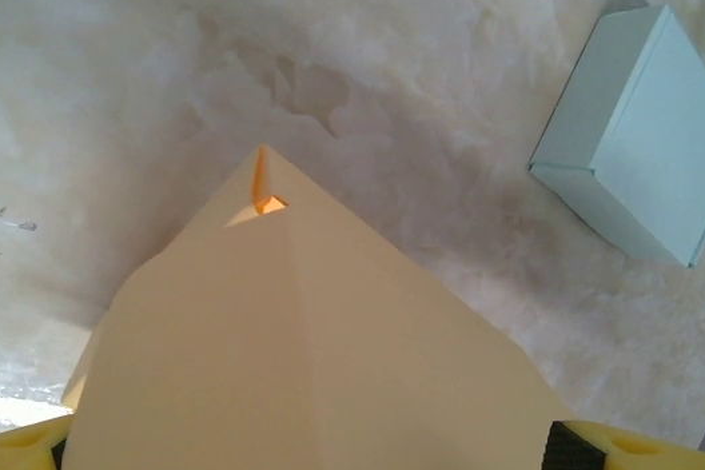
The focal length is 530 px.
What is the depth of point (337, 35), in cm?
23.4
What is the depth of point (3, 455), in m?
0.073
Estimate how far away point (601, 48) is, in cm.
30.6
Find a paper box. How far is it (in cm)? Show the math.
Pixel: (644, 147)
Opposite edges: (602, 235), (692, 45)
Size in pixels = √((692 − 602)² + (235 − 45)²) = 210 px
Real size ≈ 12.5 cm
Depth = focal length × real size ÷ size in pixels = 530 × 12.5 ÷ 210 = 31.5 cm
